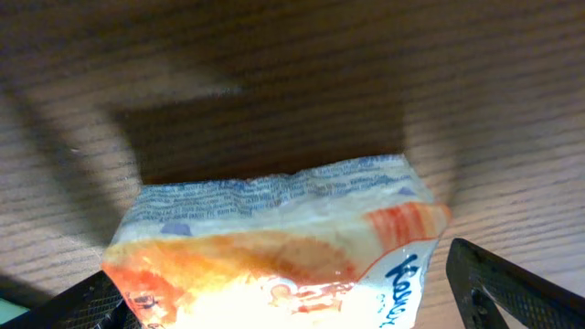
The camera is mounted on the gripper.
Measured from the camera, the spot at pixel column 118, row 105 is 0.068 m away.
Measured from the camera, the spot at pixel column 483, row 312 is 0.081 m away.
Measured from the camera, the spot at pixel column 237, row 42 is 0.064 m away.
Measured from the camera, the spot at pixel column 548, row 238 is 0.116 m away.
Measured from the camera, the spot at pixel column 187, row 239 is 0.065 m away.
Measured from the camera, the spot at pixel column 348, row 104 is 0.075 m away.
